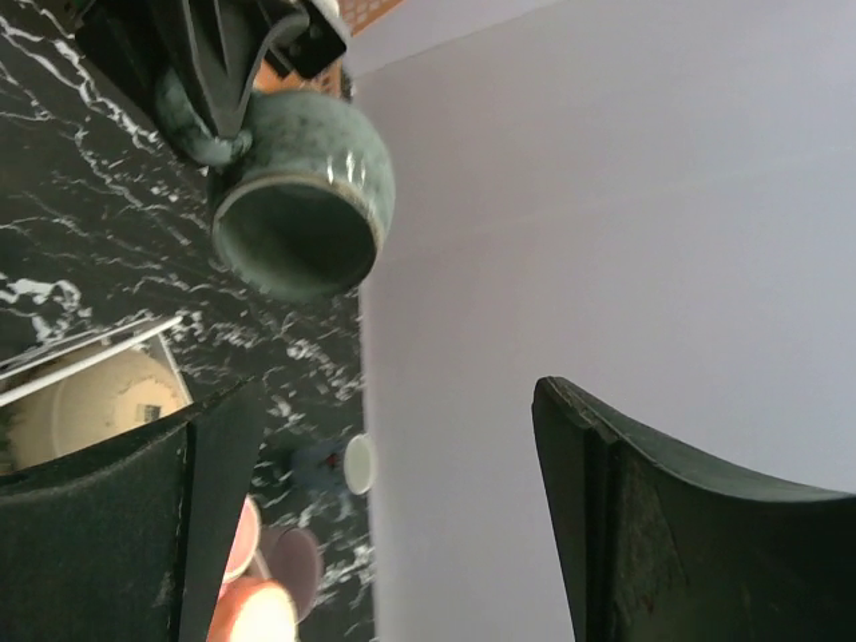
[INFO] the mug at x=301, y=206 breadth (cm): 7.5
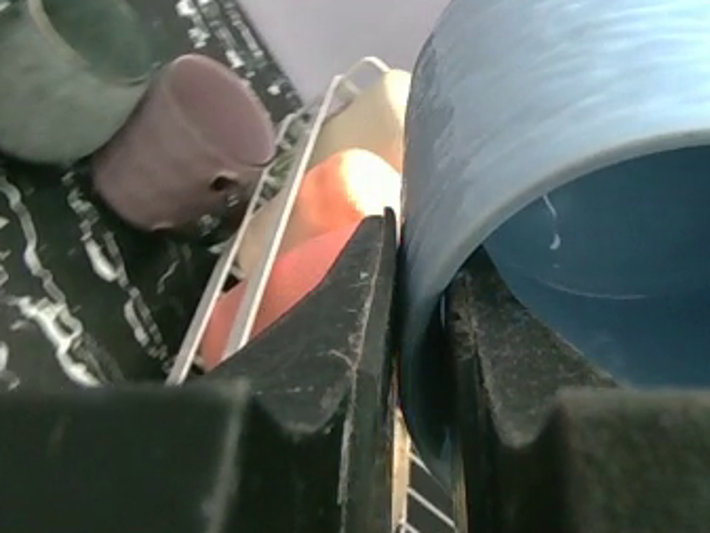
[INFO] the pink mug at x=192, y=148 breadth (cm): 7.8
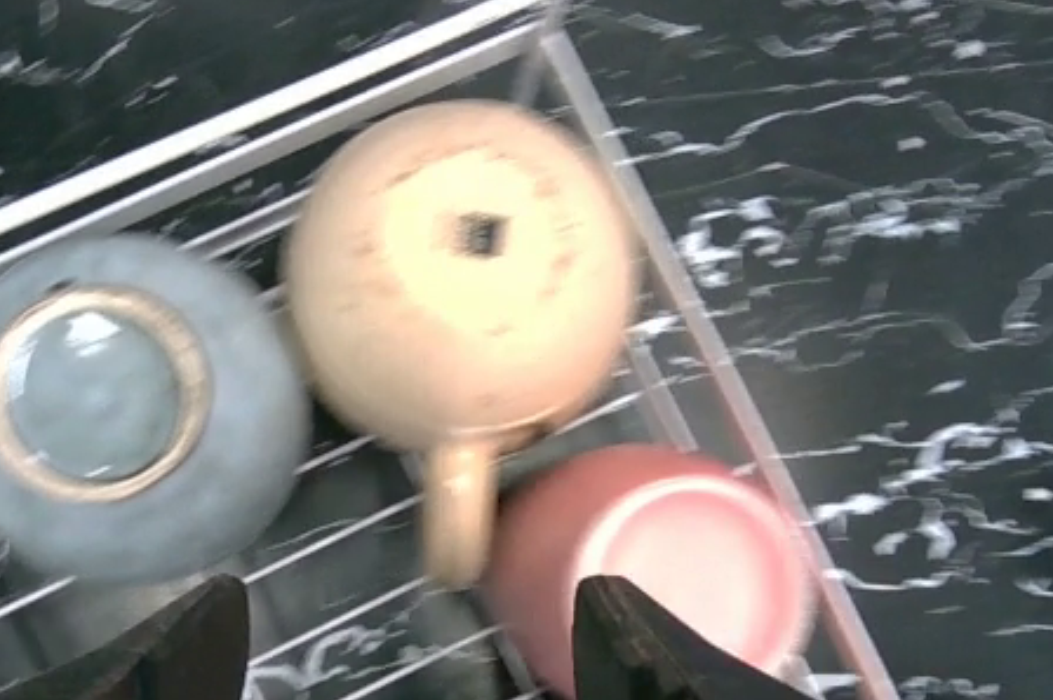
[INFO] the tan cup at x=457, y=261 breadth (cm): 9.1
